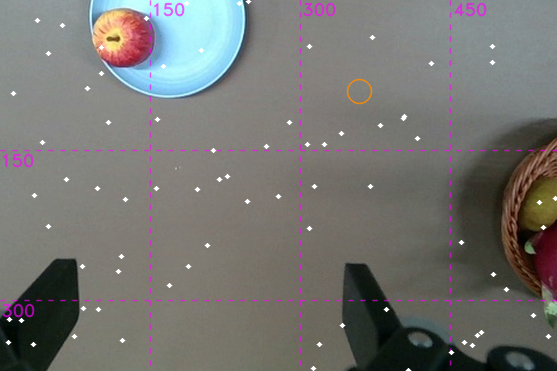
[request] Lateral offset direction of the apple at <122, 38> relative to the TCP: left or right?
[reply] left
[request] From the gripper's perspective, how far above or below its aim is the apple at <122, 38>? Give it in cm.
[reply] up by 12.5
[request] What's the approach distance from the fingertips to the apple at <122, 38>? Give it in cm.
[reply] 39.1
